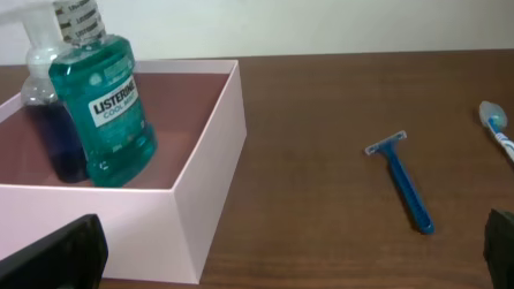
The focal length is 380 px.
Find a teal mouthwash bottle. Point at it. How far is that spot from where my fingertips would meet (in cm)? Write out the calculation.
Where the fingertips would meet: pixel (283, 234), depth ≈ 9.5 cm
Teal mouthwash bottle: pixel (92, 76), depth ≈ 30.2 cm
Ahead = object depth - fingertip depth = 30.2 - 9.5 = 20.7 cm
Right of the fingertips ≈ -15.5 cm
Down from the fingertips ≈ -5.2 cm
Distance = √(ahead² + right² + down²) = √(20.7² + (-15.5)² + (-5.2)²) = 26.4 cm
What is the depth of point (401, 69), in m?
0.562
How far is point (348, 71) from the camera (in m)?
0.565
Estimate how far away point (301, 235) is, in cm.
30.1
